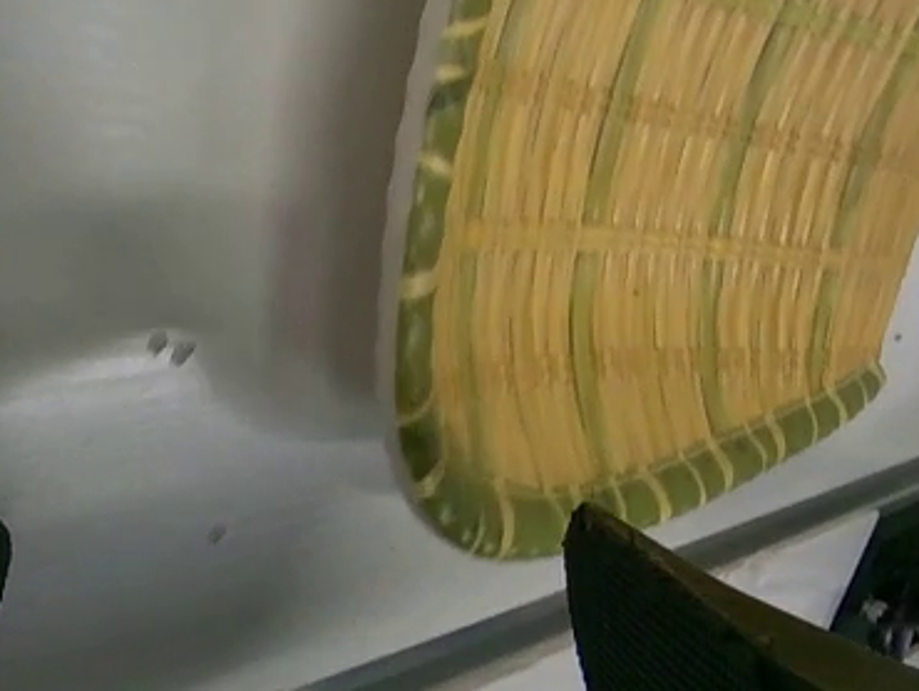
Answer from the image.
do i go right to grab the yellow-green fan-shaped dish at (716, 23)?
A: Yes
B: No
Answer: A
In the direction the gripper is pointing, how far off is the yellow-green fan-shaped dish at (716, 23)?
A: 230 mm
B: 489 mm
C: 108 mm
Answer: C
